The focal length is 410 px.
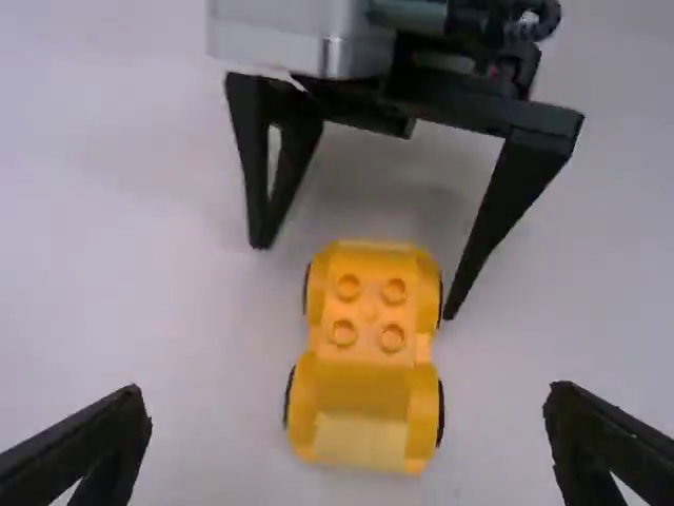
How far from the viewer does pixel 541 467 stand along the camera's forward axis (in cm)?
16.5

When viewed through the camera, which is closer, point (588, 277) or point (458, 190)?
point (588, 277)

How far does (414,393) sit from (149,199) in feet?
0.589

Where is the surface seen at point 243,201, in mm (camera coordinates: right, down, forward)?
(-57, -31, 228)

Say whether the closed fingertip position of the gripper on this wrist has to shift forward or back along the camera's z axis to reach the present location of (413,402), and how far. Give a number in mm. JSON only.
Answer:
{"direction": "forward", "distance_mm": 48}

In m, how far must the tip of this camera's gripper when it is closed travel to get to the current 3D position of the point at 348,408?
0.050

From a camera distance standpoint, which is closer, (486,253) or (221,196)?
(486,253)

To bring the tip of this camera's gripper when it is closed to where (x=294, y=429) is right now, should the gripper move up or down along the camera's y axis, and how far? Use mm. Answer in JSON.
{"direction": "down", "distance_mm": 27}

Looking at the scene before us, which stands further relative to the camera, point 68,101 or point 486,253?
point 68,101

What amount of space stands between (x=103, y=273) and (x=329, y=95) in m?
0.145

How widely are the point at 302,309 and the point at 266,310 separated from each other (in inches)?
0.69

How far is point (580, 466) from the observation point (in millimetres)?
82

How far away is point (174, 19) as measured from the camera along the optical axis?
30.3 cm

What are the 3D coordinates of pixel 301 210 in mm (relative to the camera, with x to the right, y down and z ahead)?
(-24, -25, 224)

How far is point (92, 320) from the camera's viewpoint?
0.199 m

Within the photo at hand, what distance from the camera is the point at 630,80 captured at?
0.854 feet

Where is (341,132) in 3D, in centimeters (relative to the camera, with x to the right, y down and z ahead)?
(-0.3, -7.5, 24.8)

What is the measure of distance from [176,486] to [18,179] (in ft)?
0.659

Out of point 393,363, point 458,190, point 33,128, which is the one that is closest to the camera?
point 393,363

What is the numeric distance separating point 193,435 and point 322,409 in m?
0.070

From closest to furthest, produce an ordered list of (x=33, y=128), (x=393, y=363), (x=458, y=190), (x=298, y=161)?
(x=393, y=363) < (x=298, y=161) < (x=458, y=190) < (x=33, y=128)

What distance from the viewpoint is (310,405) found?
0.472ft

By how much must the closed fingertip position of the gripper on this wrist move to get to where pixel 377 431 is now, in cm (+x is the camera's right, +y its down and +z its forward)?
(1.0, 2.6, 4.6)

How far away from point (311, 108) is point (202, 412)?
0.149 meters

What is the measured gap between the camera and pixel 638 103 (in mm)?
252

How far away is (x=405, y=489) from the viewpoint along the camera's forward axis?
0.535ft

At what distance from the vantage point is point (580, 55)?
27.2 centimetres
